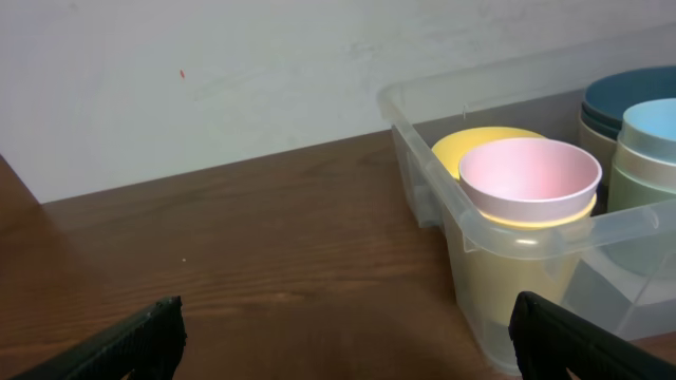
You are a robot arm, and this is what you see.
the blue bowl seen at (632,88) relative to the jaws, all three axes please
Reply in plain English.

To get to the blue bowl seen at (632,88): 0.30m to the right, 0.01m up and 0.30m forward.

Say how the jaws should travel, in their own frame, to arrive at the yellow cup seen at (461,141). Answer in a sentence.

In the gripper frame, the offset from the fingertips to the yellow cup seen at (461,141) is 0.14m to the right, 0.05m down and 0.31m forward.

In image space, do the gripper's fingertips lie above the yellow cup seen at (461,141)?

No.

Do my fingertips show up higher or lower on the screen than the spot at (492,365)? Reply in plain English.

The fingertips are higher in the frame.

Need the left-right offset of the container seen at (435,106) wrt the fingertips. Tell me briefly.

Looks like 0.11m to the right.

